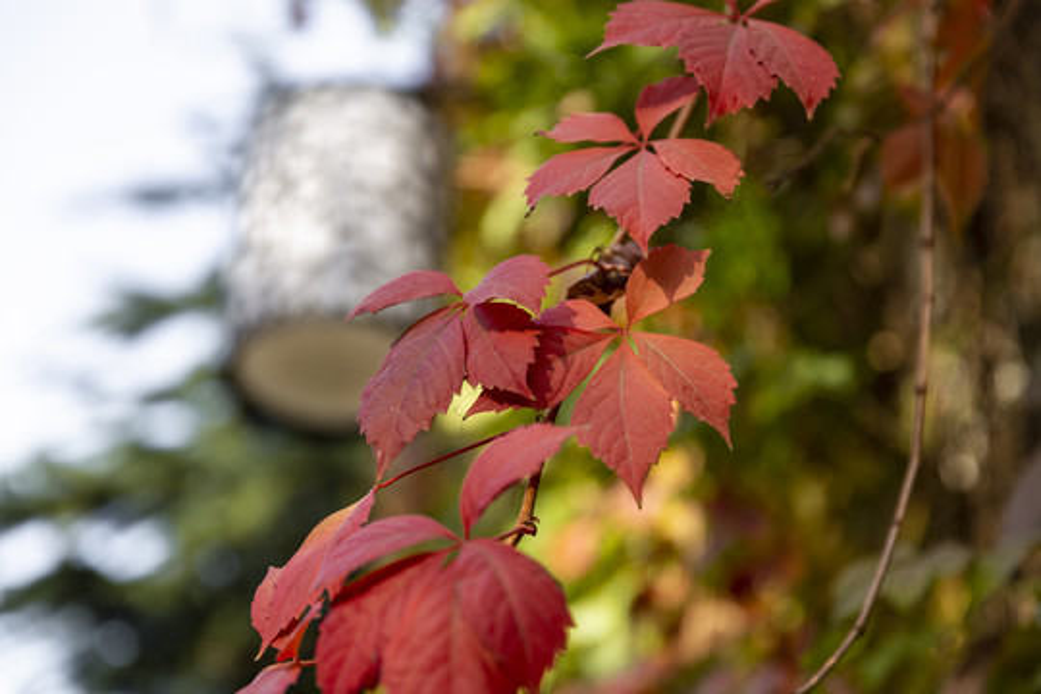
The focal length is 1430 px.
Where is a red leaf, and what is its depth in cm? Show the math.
Pixel: (413, 384)
Edges: (376, 477), (455, 309)
Size in pixels = √((455 − 376)² + (477 − 309)²) = 186 px
Actual size ≈ 7.2 cm
Depth = focal length × actual size / size in pixels = 1430 × 7.2 / 186 = 55.4 cm
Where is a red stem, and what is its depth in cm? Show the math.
Pixel: (436, 461)
Edges: (373, 490), (502, 434)
Size in pixels = √((502 − 373)² + (490 − 434)²) = 141 px
Actual size ≈ 5.5 cm
Depth = focal length × actual size / size in pixels = 1430 × 5.5 / 141 = 55.8 cm
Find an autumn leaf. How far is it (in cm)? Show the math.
Pixel: (635, 369)
Edges: (617, 473), (658, 247)
Size in pixels = √((658 − 617)² + (473 − 247)²) = 230 px
Actual size ≈ 9.2 cm
Depth = focal length × actual size / size in pixels = 1430 × 9.2 / 230 = 57.2 cm
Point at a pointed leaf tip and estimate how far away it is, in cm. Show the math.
Pixel: (407, 292)
Edges: (347, 315), (450, 278)
Size in pixels = √((450 − 347)² + (315 − 278)²) = 109 px
Actual size ≈ 4.6 cm
Depth = focal length × actual size / size in pixels = 1430 × 4.6 / 109 = 60.3 cm
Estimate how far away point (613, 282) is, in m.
0.616
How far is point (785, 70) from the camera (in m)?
0.609
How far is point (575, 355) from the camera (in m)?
0.574
